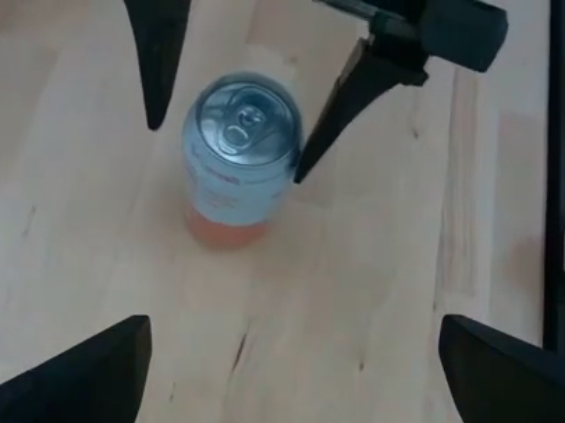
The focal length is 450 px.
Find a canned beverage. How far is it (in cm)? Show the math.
Location: (242, 137)
Edge pixels: (187, 160), (295, 160)
Span in pixels = 295 - 187 = 108 px
Real span: about 5.6 cm
Distance = focal length * real span / span in pixels = 450 * 5.6 / 108 = 23.3 cm
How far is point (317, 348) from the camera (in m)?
0.32
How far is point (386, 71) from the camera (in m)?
0.18
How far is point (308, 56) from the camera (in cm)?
38.6
